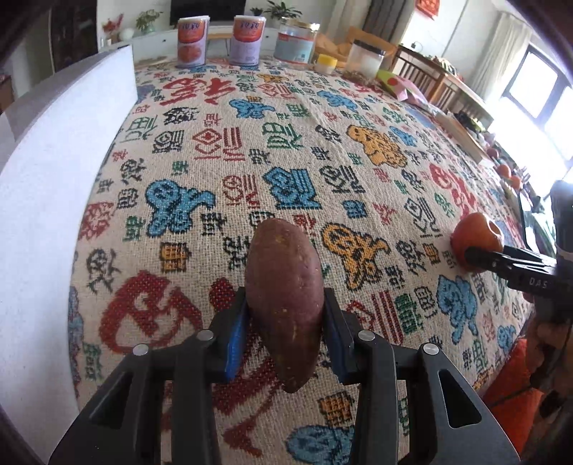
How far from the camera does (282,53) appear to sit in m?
0.360

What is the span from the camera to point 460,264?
0.187 metres

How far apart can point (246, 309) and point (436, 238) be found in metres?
0.210

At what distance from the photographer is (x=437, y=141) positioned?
1.175ft

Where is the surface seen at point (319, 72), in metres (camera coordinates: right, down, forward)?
(0.085, -0.389, 0.414)

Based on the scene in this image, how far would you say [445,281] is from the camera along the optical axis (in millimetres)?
171

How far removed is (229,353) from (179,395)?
0.084 feet

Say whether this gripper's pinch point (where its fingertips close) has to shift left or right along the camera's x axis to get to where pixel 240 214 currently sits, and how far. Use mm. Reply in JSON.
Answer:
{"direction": "left", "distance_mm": 33}

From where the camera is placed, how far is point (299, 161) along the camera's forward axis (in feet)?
0.691

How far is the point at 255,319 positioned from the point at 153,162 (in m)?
0.175

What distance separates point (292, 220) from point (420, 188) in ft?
0.616

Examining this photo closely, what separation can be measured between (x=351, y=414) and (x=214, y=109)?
0.337 m

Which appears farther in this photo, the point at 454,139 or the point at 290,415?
the point at 454,139

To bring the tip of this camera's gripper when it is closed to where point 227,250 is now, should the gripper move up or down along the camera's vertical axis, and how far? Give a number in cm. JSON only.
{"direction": "up", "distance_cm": 2.6}

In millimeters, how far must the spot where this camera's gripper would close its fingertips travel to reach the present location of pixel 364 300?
62

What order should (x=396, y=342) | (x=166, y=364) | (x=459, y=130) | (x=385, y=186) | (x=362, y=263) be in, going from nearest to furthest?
1. (x=166, y=364)
2. (x=396, y=342)
3. (x=362, y=263)
4. (x=385, y=186)
5. (x=459, y=130)

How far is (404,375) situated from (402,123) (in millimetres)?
433

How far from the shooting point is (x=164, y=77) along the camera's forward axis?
0.285 meters

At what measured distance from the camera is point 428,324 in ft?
0.474

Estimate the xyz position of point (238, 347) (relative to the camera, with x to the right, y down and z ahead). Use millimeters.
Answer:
(-18, 44, 79)

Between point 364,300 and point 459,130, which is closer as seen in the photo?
point 364,300

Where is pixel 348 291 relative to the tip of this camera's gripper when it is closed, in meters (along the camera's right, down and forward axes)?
(0.046, 0.004, 0.019)

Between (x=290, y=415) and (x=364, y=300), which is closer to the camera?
(x=290, y=415)

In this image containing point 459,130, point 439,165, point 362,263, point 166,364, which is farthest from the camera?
point 459,130

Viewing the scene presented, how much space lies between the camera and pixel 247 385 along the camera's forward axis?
0.347 feet

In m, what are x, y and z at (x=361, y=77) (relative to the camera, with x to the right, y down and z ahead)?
(0.192, -0.392, 0.416)

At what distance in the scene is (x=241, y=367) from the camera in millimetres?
111
